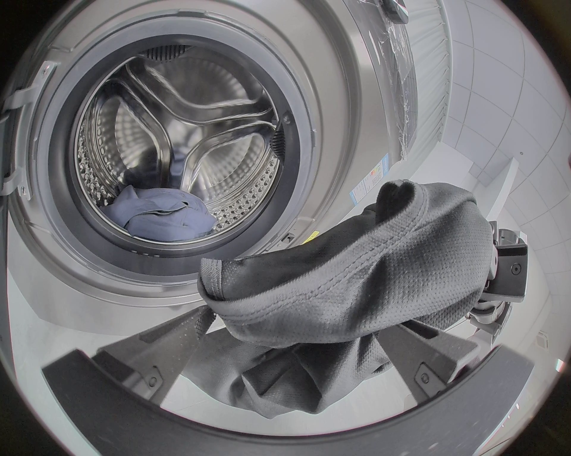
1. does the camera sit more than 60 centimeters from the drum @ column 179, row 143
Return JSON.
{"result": false}
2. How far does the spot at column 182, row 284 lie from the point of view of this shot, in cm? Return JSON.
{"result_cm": 22.1}
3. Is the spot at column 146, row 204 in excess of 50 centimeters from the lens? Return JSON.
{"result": false}
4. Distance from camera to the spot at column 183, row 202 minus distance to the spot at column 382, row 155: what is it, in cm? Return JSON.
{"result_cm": 8.2}
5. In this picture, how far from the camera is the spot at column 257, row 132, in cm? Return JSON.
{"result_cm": 39.8}
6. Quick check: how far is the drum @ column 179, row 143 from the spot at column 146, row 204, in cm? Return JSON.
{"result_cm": 17.3}
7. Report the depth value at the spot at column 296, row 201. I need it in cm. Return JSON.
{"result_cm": 22.6}
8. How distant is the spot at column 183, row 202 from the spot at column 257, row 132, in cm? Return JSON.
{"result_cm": 27.9}
